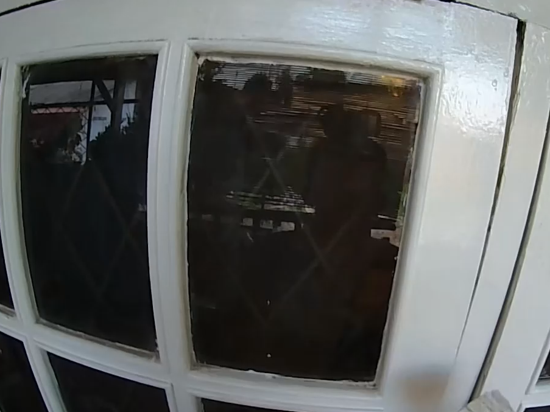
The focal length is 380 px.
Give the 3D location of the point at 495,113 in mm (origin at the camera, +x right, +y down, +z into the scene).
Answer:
(194, -88, 288)

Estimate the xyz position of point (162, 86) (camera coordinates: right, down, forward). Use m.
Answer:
(-0.110, -0.110, 0.329)

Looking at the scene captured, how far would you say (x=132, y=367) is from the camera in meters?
0.405

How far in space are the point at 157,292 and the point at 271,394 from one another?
0.164 m

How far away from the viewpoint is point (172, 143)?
1.108ft

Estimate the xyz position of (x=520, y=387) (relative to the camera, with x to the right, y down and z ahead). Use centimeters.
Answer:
(28.4, 22.3, 34.0)

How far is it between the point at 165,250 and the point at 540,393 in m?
0.469

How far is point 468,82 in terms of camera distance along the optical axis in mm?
285

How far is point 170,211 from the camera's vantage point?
35.0 cm

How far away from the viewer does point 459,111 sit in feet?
0.957

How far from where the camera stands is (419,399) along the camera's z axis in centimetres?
35.9

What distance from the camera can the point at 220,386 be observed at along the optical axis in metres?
0.385

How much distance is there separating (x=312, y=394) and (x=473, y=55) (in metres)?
0.381

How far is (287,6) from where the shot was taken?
0.983 ft

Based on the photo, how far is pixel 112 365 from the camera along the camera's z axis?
16.10 inches
